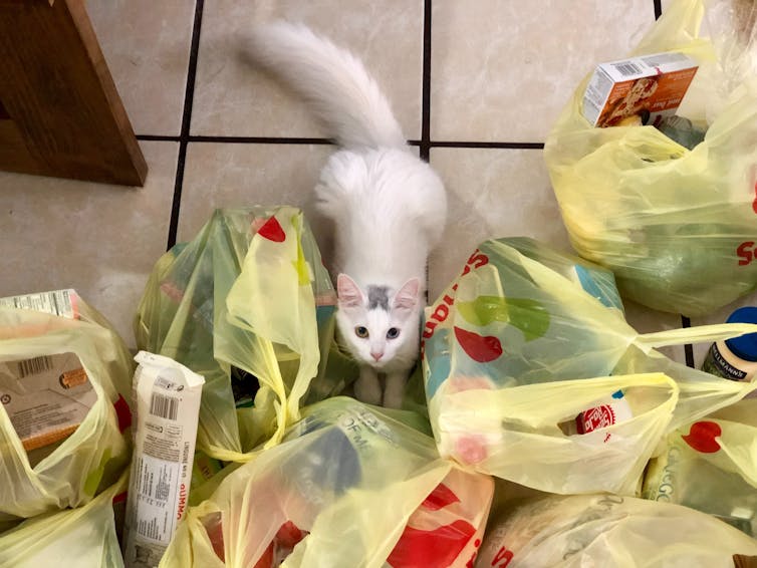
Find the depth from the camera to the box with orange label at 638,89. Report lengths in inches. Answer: 49.5 in
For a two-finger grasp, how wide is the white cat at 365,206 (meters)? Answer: 0.144 m
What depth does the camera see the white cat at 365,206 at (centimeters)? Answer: 130.2 cm
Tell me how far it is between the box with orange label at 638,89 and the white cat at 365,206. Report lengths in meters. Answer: 0.333 m
